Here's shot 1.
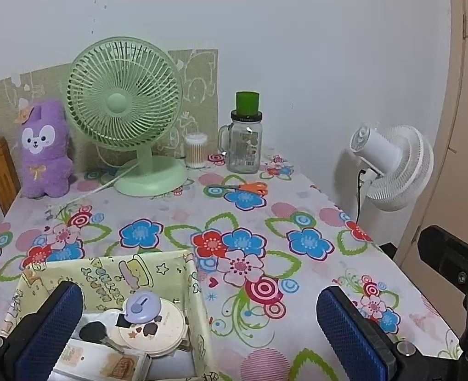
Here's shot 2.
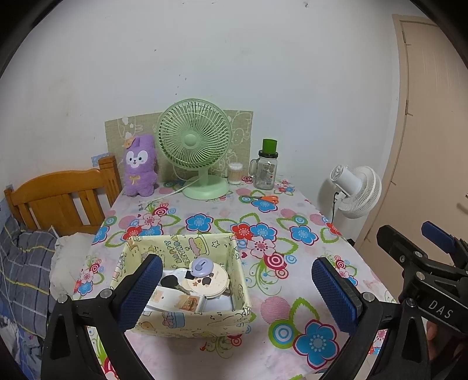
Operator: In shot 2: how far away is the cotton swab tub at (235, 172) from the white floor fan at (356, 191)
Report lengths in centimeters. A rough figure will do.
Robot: 60 cm
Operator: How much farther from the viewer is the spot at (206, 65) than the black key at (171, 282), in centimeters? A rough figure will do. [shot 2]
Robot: 23 cm
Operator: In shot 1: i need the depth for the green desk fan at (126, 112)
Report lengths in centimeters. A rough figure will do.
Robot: 44 cm
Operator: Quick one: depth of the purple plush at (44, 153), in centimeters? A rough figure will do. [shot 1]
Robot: 51 cm
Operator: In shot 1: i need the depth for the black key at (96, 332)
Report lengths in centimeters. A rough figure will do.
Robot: 25 cm
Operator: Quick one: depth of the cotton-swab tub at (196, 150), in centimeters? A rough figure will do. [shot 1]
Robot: 67 cm
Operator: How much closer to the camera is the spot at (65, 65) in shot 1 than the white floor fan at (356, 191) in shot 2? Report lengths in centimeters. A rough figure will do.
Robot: 21 cm
